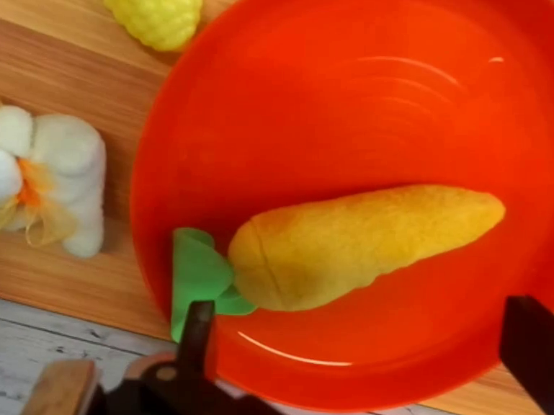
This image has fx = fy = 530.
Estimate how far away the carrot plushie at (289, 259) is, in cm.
20.8
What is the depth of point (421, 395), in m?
0.232
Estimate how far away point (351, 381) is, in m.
0.238
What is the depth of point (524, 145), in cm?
21.0
